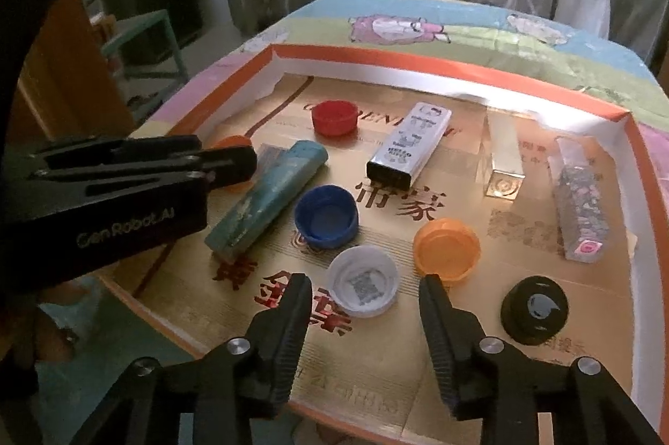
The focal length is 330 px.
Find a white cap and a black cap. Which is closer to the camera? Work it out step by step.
White cap: at (363, 278), depth ≈ 14.4 cm
Black cap: at (533, 315), depth ≈ 11.7 cm
Depths: 11.7 < 14.4
Closer to the camera: black cap
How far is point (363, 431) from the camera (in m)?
0.081
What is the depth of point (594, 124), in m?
0.197
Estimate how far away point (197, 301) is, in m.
0.142
